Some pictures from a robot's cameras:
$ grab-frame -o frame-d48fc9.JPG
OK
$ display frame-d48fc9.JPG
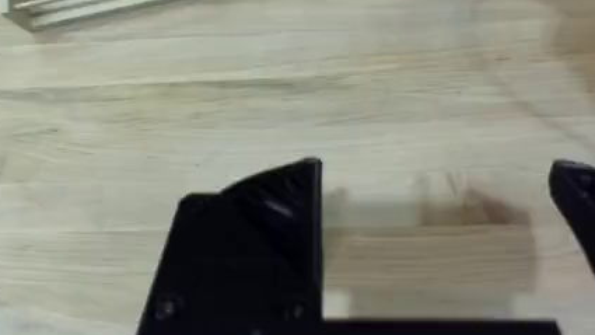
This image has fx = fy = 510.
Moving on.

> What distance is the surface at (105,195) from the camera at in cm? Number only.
47.7
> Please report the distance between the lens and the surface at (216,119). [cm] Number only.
47.6
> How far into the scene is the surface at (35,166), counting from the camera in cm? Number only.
49.2
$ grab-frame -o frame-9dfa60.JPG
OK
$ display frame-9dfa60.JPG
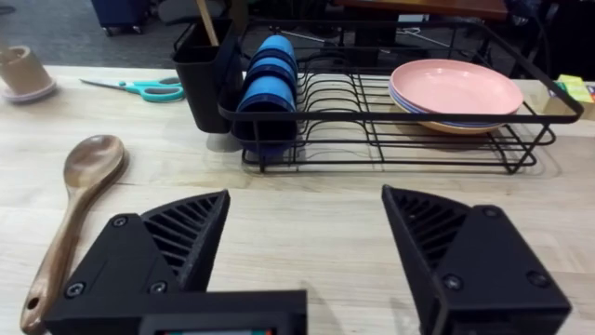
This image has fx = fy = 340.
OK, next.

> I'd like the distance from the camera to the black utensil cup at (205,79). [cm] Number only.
38.1
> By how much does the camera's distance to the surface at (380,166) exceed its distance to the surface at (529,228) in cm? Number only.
7.7
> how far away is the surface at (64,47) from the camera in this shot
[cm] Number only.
295.1
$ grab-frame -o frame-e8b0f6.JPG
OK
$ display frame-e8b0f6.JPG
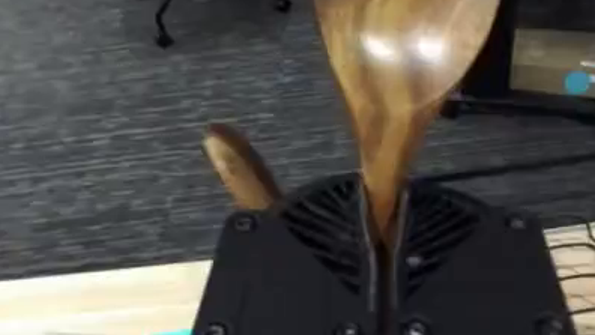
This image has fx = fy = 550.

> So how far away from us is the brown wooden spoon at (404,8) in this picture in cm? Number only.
17.4
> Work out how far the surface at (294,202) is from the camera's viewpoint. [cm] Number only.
16.9
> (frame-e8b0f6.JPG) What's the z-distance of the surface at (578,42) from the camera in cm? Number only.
179.1
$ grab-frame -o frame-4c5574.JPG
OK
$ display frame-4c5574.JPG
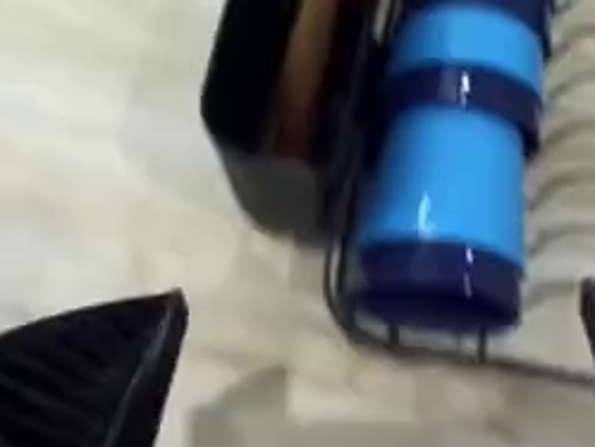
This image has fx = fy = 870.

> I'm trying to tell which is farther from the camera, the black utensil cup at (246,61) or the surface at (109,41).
surface at (109,41)
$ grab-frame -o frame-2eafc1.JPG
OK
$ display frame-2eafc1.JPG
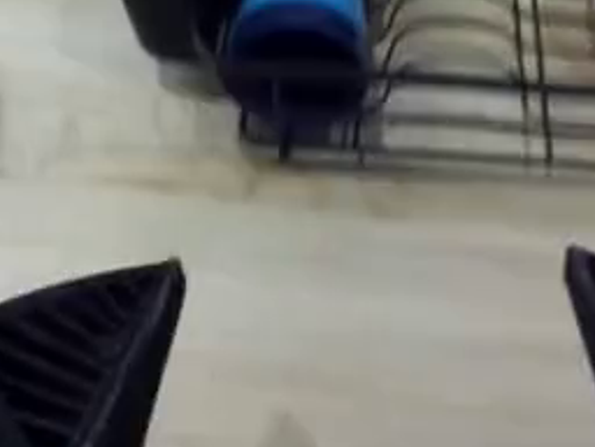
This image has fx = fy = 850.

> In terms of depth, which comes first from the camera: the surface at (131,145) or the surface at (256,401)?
surface at (256,401)
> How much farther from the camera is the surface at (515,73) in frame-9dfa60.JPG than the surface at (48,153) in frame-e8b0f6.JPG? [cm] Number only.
32.8
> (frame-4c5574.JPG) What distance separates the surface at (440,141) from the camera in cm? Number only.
36.3
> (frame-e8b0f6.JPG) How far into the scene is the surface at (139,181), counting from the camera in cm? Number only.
186.8
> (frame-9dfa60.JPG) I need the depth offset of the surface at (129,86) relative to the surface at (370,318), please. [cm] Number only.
29.4
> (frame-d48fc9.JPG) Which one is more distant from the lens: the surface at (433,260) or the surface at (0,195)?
surface at (0,195)
